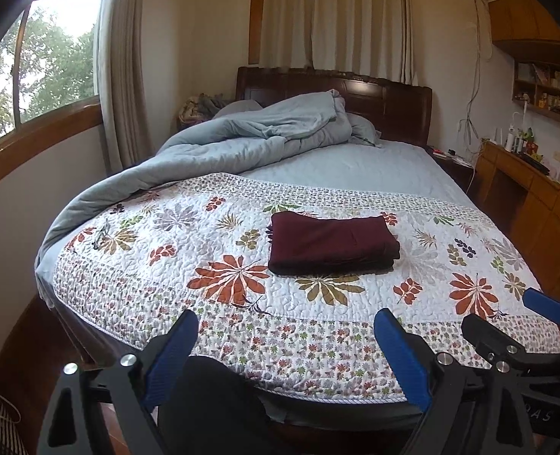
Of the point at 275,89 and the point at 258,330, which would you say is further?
the point at 275,89

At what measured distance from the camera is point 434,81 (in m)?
1.524

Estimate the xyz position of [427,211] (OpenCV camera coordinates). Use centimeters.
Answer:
(55.2, -6.9, 75.8)

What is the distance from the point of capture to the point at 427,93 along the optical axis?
1.558m

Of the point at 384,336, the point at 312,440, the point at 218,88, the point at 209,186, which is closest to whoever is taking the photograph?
the point at 384,336

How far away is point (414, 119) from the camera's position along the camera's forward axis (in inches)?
66.68

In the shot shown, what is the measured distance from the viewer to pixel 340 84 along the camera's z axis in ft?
5.780

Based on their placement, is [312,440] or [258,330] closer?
[258,330]

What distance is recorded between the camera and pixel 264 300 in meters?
0.447

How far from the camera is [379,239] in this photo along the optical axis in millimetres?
528

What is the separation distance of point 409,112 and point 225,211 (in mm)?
1904

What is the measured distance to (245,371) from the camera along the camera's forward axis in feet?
1.102

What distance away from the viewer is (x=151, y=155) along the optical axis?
1477 millimetres

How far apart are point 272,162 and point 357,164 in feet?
1.498

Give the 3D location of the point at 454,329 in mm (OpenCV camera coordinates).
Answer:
(368, 206, 354)

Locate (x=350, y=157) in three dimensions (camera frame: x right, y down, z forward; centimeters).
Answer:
(41.4, -41.9, 129.6)

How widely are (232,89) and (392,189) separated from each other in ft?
6.214

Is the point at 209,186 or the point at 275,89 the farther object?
the point at 275,89

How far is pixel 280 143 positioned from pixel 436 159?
143.3 centimetres

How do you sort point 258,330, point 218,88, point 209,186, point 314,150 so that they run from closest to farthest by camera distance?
point 258,330 < point 209,186 < point 314,150 < point 218,88

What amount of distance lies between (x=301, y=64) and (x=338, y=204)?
1.671 metres

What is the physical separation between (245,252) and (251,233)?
0.304 ft

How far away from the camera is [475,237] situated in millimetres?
611
